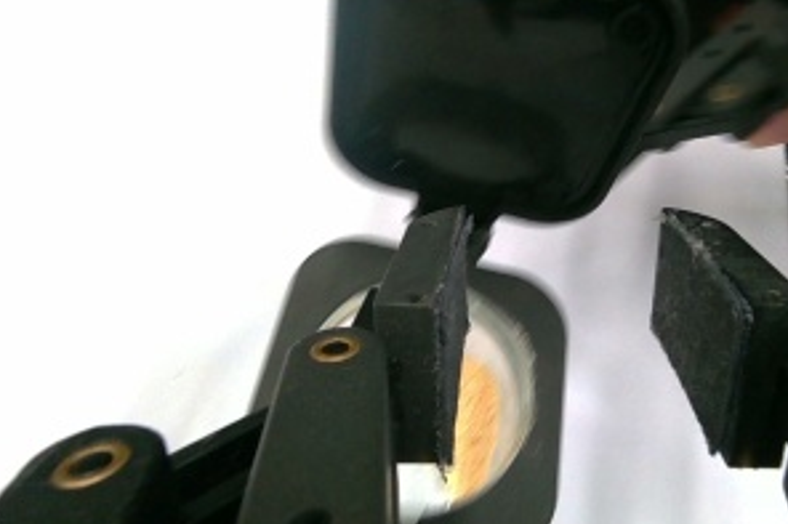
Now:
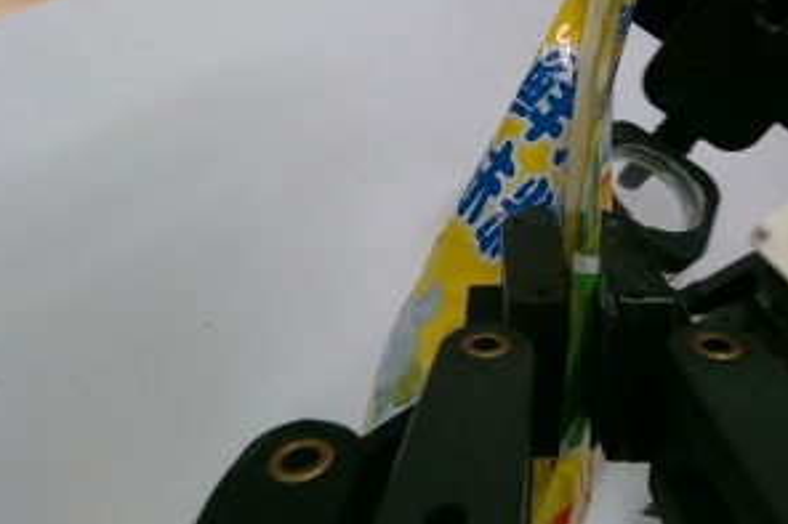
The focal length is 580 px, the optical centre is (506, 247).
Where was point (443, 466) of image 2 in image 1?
on the gripper
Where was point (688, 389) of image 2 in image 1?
on the gripper
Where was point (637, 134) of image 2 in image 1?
[368, 256]
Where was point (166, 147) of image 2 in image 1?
out of view
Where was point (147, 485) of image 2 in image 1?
out of view
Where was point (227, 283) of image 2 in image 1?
out of view
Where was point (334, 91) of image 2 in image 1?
out of view
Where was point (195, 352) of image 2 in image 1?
out of view
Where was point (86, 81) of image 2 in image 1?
out of view
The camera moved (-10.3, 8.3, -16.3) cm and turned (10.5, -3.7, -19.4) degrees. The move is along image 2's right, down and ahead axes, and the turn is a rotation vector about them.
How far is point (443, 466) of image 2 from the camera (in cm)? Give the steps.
In image 1: it moves with the camera, so can't triangulate
Estimated depth ≈ 5.5 cm
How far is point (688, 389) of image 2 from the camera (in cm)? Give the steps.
In image 1: it moves with the camera, so can't triangulate
Estimated depth ≈ 6.7 cm
